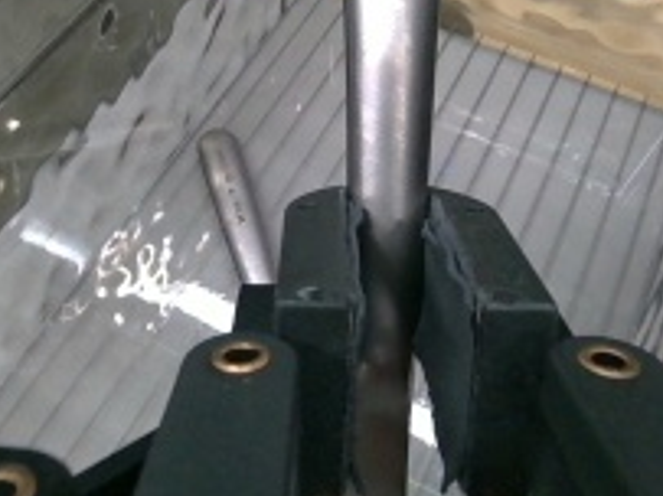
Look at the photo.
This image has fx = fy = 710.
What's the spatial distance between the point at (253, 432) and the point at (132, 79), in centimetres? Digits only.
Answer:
15.6
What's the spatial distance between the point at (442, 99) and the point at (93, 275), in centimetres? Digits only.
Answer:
12.7
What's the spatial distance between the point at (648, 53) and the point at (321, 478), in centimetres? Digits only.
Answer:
20.5
